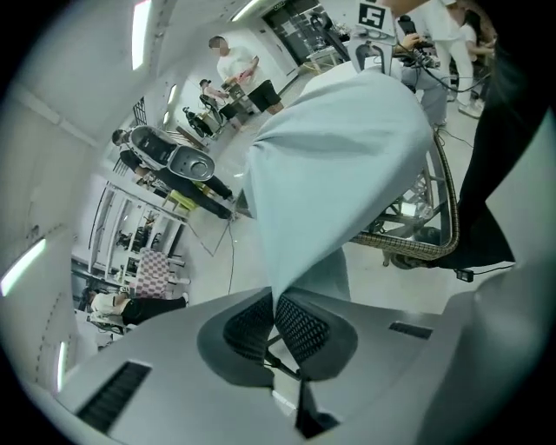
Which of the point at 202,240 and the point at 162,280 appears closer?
the point at 162,280

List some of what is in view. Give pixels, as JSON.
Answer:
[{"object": "case", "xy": [338, 148]}]

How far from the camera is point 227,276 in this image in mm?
1354

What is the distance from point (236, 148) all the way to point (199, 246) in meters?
2.265

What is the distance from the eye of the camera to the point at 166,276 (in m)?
1.416

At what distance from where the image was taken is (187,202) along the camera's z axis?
1703 millimetres

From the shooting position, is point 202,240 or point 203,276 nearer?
point 203,276

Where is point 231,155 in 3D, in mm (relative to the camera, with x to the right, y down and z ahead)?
(-995, -1550, 2711)

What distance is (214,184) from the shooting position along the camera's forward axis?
4.808 ft

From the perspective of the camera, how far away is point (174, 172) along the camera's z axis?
100.5 centimetres

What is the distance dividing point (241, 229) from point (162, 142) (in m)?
1.246

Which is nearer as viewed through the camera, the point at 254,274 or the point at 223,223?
the point at 254,274

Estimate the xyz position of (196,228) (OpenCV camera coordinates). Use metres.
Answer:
(-1.491, 0.097, 2.276)

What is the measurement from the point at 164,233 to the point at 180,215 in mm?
971

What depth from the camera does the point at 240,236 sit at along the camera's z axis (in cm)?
147.5

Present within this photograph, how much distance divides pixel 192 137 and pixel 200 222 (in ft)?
13.248

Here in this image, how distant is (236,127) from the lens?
344.3 cm

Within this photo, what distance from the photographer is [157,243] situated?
123.06 inches
